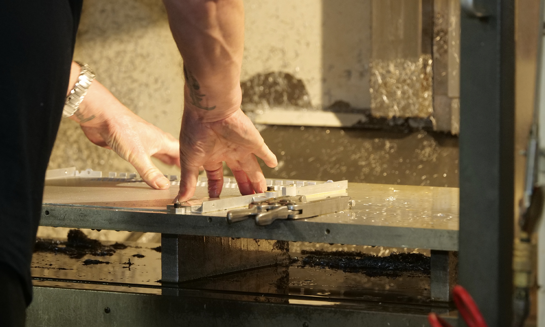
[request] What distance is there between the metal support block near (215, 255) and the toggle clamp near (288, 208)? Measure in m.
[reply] 0.23 metres
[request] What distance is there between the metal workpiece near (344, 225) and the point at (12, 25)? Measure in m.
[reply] 0.52 metres
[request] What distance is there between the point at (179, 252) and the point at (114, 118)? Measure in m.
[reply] 0.54 metres
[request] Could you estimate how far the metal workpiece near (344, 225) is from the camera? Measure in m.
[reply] 1.21 metres
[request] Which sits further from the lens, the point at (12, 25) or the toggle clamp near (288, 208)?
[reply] The toggle clamp near (288, 208)
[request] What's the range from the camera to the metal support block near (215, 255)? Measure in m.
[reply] 1.43 metres
